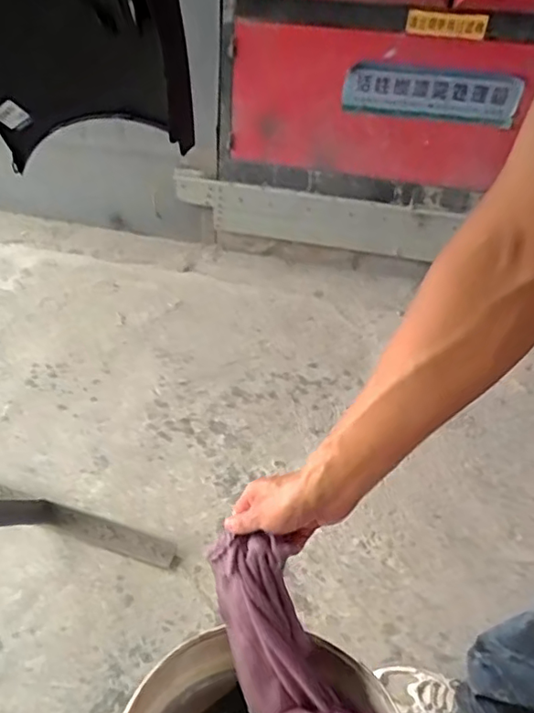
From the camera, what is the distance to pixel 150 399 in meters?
1.49

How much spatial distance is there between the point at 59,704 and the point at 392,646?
58.2 cm

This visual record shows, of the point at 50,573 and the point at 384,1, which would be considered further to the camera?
the point at 384,1

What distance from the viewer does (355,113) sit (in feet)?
5.63

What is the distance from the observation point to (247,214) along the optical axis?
194.7 centimetres

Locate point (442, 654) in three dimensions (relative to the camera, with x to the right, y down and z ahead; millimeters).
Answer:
(318, 542, 1000)

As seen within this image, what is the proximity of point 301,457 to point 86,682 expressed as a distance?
0.66 meters

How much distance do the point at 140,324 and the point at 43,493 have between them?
70.5 centimetres

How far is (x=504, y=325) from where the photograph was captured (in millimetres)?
402

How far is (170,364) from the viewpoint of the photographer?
5.285 feet

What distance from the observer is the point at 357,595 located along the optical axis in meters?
1.09

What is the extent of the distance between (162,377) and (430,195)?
3.141 feet

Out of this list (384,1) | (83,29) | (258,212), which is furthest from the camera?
(258,212)

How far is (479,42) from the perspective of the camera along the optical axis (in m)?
1.52

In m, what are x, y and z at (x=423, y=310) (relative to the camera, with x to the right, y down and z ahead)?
(0.110, -0.031, 0.422)

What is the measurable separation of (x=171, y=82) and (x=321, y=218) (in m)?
1.05

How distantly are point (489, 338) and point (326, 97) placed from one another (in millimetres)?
1466

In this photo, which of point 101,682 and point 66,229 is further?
point 66,229

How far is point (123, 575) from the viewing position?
104.6cm

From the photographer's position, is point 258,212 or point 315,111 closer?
point 315,111

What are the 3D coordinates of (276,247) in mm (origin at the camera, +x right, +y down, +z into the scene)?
(27, -355, 1973)

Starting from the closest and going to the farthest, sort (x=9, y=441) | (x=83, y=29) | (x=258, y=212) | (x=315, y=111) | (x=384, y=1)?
(x=83, y=29) → (x=9, y=441) → (x=384, y=1) → (x=315, y=111) → (x=258, y=212)

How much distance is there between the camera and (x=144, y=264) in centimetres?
201.5
